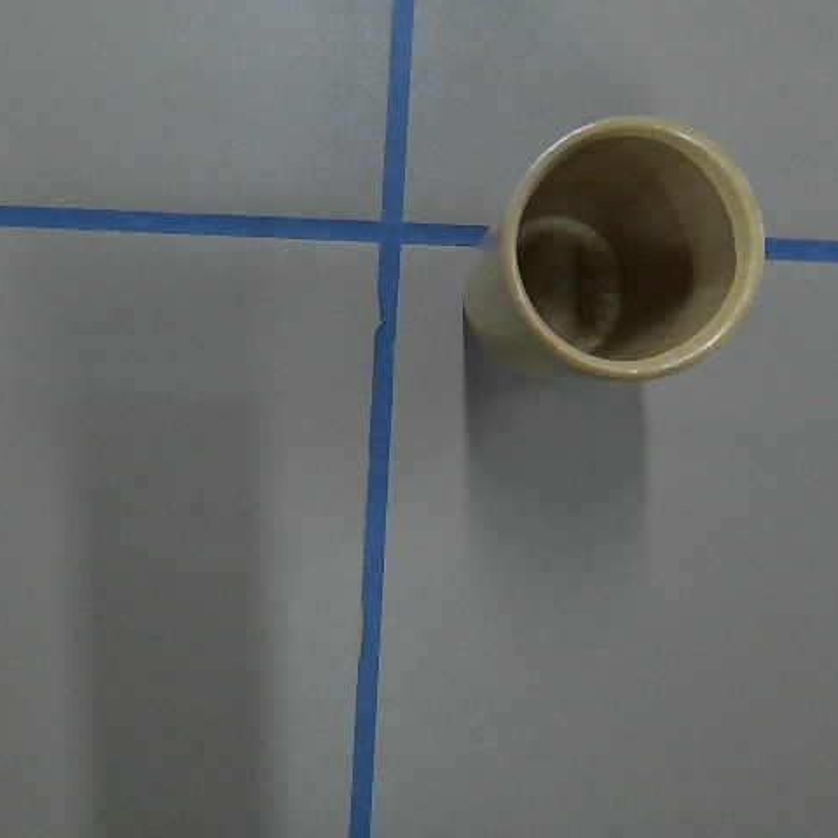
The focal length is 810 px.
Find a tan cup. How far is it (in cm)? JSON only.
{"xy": [622, 243], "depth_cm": 36.5}
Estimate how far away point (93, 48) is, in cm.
38.5
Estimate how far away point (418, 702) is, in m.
0.393
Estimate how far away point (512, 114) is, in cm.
38.3
